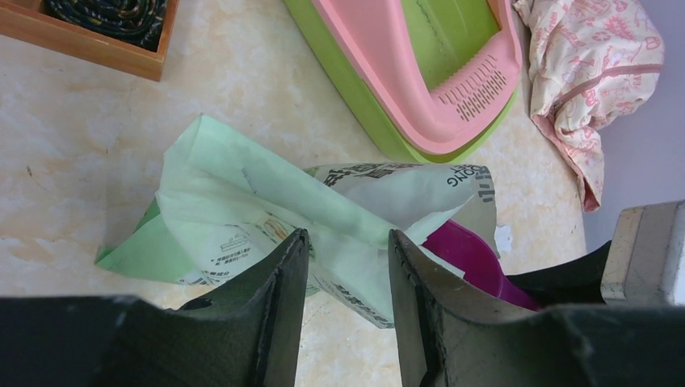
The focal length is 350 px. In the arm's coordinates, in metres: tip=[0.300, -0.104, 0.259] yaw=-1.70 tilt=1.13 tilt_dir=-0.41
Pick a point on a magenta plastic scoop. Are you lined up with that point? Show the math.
Magenta plastic scoop: pixel (452, 242)
Where the gripper would land if lowered vertically: (316, 241)
Error right in the image ≈ 0.095 m
Error up in the image ≈ 0.002 m
Image right, in the arm's axes = (cos(yaw), sin(yaw)) = (cos(-1.70), sin(-1.70)) = (-0.129, -0.992)
Image up, in the arm's axes = (-sin(yaw), cos(yaw)) = (0.992, -0.129)
Move = error right × image right + error up × image up = 0.095 × (-0.129, -0.992) + 0.002 × (0.992, -0.129) = (-0.010, -0.094) m
Goal = tip + move = (0.300, -0.104) + (-0.010, -0.094) = (0.290, -0.198) m
Distance to move = √((-0.010)² + (-0.094)²) = 0.095 m
Lined up (within 0.02 m)? 0.095 ≥ 0.02, so no
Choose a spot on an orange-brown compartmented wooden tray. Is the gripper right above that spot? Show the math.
Orange-brown compartmented wooden tray: pixel (29, 26)
Where the gripper would land if lowered vertically: (316, 241)
Error right in the image ≈ -0.171 m
Error up in the image ≈ 0.169 m
Image right, in the arm's axes = (cos(yaw), sin(yaw)) = (cos(-1.70), sin(-1.70)) = (-0.129, -0.992)
Image up, in the arm's axes = (-sin(yaw), cos(yaw)) = (0.992, -0.129)
Move = error right × image right + error up × image up = -0.171 × (-0.129, -0.992) + 0.169 × (0.992, -0.129) = (0.190, 0.148) m
Goal = tip + move = (0.300, -0.104) + (0.190, 0.148) = (0.490, 0.044) m
Distance to move = √(0.190² + 0.148²) = 0.241 m
Lined up (within 0.02 m)? 0.241 ≥ 0.02, so no
